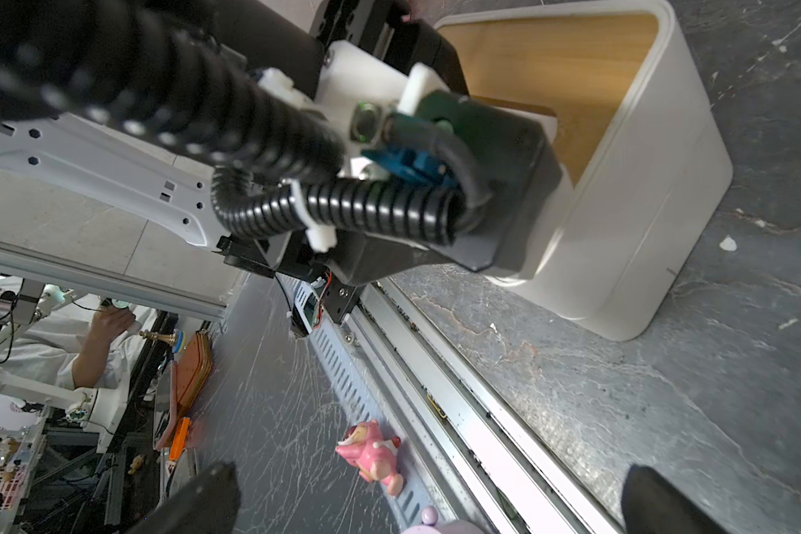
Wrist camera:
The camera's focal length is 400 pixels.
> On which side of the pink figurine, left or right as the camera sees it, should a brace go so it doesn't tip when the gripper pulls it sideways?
Right
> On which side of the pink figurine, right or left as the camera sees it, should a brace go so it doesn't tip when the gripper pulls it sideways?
Right
